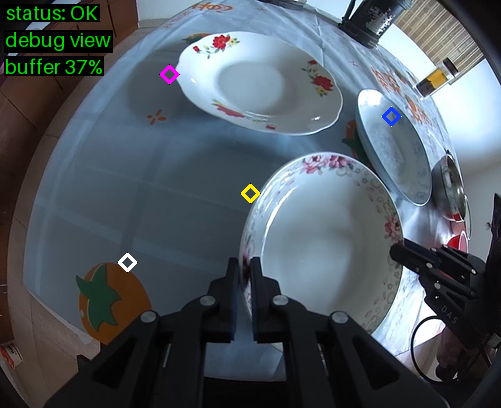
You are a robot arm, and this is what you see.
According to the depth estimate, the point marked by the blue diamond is 8.4 in from the camera.
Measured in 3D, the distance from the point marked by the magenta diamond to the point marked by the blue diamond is 13.0 in.
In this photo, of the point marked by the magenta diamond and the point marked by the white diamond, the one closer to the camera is the point marked by the white diamond.
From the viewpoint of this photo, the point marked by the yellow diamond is 6.3 in away.
